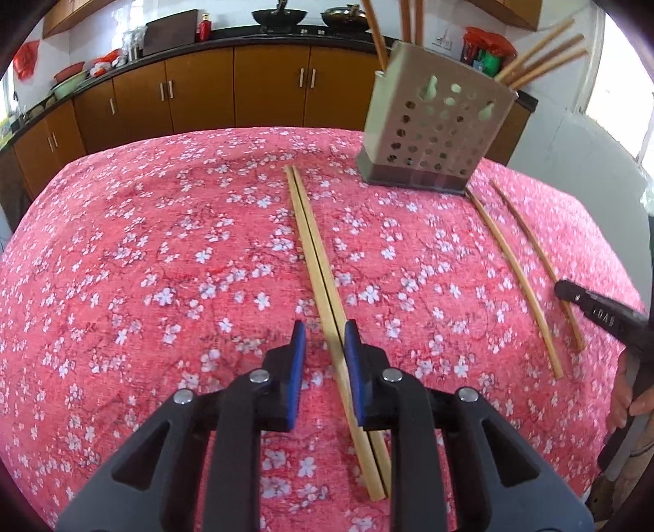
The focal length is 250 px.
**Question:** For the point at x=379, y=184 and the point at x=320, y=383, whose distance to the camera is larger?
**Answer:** point at x=379, y=184

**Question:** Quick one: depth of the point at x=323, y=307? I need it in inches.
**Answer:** 5.6

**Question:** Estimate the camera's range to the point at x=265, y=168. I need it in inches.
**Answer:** 9.1

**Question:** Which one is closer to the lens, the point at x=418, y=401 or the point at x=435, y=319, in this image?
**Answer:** point at x=418, y=401

